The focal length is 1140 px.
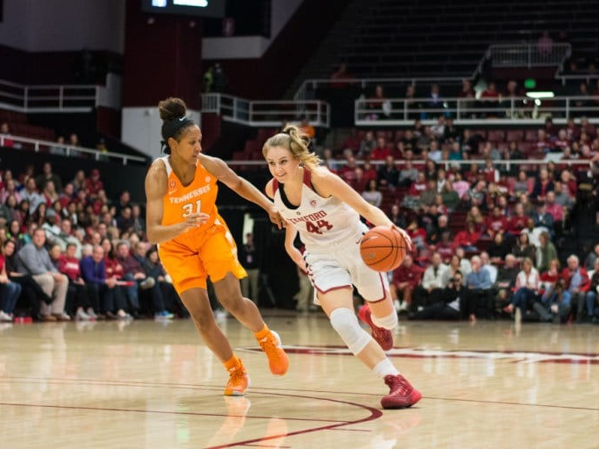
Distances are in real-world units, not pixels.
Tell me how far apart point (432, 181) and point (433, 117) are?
522cm

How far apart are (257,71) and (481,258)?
1179cm

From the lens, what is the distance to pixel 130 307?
62.1 feet

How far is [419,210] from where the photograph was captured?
852 inches

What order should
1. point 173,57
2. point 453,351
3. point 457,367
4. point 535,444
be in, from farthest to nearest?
point 173,57, point 453,351, point 457,367, point 535,444

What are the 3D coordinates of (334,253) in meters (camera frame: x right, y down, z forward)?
(0.22, 0.18, 7.07)

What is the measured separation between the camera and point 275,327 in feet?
55.0

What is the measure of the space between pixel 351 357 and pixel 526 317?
9046 millimetres

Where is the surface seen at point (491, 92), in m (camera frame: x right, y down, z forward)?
(4.53, -3.11, 26.94)

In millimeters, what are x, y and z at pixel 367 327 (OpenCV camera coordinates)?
(974, 1486, 16469)

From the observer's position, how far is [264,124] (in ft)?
91.9

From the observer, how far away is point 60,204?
18.9 metres

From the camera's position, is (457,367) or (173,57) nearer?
(457,367)

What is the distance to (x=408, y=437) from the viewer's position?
5418 mm

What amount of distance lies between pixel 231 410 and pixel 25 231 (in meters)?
12.1

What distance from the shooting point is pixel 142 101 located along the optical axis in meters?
26.6

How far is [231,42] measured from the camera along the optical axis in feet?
97.8

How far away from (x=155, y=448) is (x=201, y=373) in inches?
150

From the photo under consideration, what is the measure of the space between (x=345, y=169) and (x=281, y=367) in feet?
54.0

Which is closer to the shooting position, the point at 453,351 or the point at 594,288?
the point at 453,351

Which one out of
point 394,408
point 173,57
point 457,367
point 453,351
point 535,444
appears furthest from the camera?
point 173,57

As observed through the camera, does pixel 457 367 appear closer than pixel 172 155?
No

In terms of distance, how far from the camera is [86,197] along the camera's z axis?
20.7 meters
